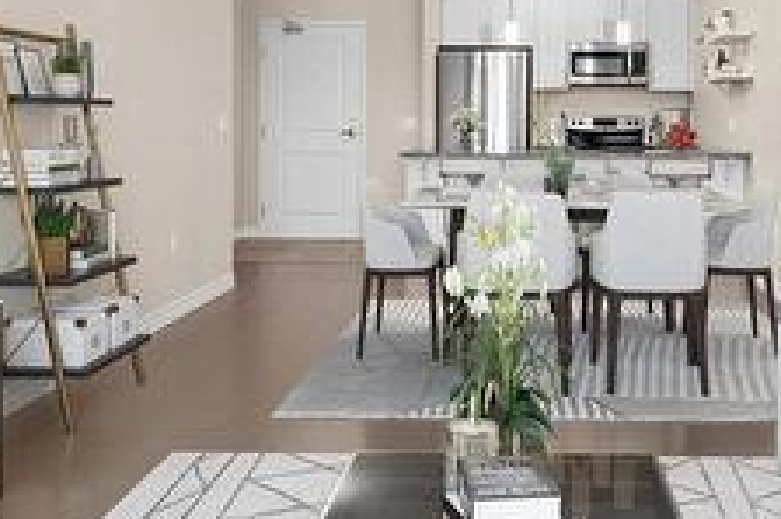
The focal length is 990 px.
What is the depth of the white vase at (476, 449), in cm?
210.7
